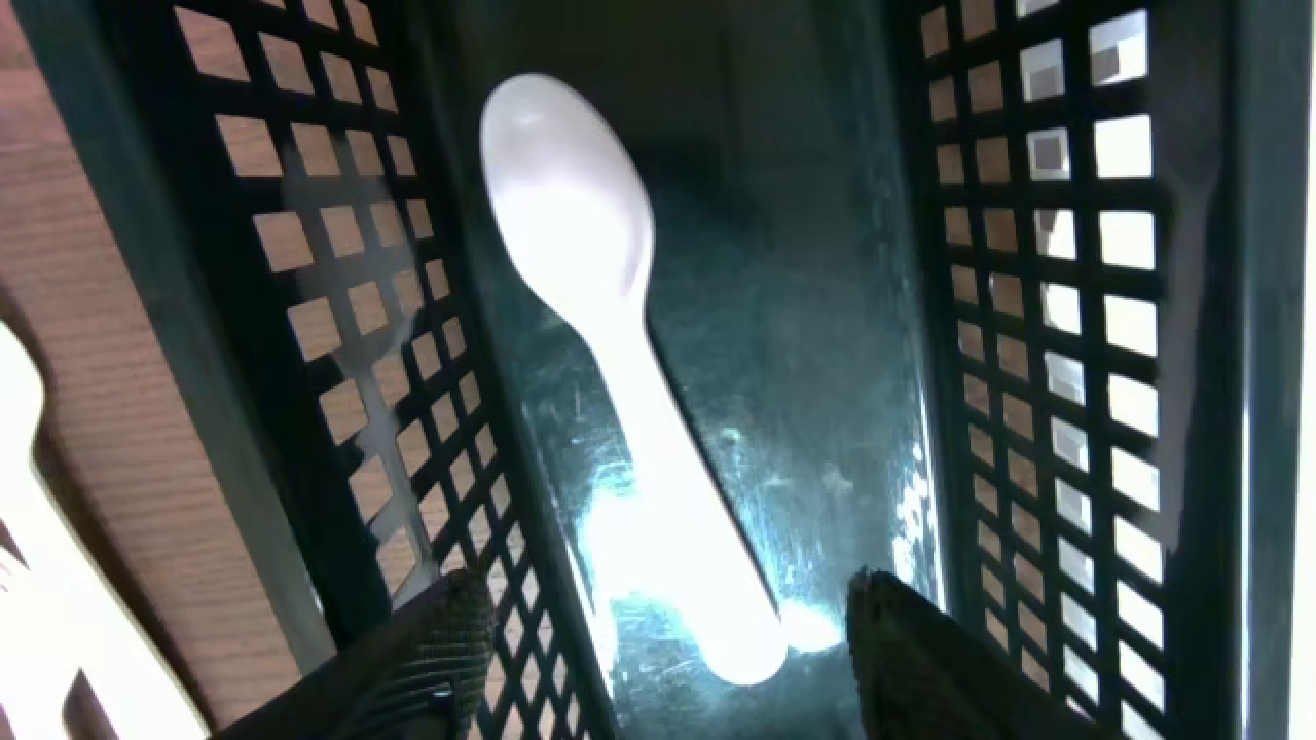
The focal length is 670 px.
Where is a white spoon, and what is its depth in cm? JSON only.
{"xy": [568, 196], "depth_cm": 14.3}
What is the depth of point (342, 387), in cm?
9.7
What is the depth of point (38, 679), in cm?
18.1
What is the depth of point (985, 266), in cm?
12.8
